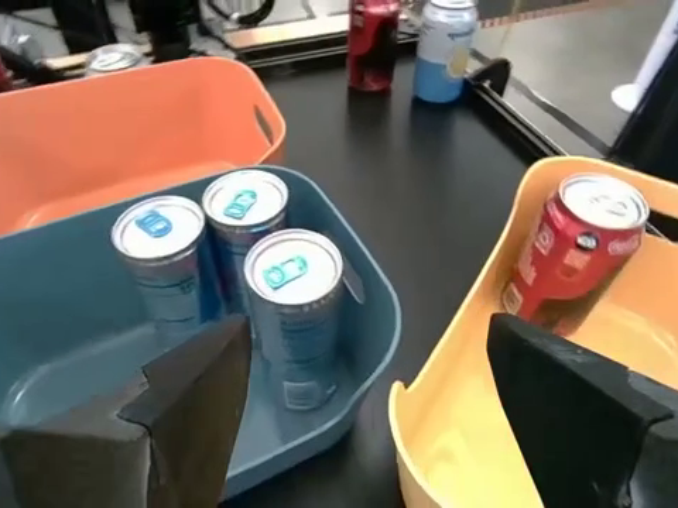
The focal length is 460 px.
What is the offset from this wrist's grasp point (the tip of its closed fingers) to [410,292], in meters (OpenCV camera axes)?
(0.055, 0.015, 0.296)

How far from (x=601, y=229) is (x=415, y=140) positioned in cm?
30.6

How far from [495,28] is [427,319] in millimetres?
2760

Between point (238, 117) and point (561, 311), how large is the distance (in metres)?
0.345

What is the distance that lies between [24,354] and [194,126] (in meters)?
0.271

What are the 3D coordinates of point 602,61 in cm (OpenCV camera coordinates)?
(135.7, -99.5, 238.5)

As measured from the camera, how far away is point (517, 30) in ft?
8.665

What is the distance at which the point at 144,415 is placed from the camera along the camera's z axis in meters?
0.059

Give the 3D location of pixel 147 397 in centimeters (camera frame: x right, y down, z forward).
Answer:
(-2.7, 2.0, 6.4)

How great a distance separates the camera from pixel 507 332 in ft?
0.309

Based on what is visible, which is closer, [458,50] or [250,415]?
[250,415]

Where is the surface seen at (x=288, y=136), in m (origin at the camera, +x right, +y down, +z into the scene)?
(-0.062, -0.146, 0.563)

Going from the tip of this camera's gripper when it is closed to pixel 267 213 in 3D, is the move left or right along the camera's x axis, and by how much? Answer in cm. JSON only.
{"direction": "left", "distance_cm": 5.0}

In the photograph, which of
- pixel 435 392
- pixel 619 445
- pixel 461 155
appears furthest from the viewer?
pixel 461 155

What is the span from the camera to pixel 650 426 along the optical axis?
2.33 inches

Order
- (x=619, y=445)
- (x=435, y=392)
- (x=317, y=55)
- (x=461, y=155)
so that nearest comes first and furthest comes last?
(x=619, y=445)
(x=435, y=392)
(x=461, y=155)
(x=317, y=55)

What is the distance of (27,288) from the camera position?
0.990 feet

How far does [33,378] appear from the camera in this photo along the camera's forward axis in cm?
33.3

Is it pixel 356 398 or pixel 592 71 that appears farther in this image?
pixel 592 71

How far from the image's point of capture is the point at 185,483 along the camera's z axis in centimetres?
6.9

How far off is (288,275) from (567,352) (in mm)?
172

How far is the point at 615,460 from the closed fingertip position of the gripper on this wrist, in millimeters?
56

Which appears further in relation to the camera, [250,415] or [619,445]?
[250,415]

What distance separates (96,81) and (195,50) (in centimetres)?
22.7

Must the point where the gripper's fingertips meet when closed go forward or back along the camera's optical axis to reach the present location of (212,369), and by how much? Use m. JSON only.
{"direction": "back", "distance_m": 0.031}

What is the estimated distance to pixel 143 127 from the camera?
1.508ft

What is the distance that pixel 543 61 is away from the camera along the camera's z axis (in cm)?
237.3
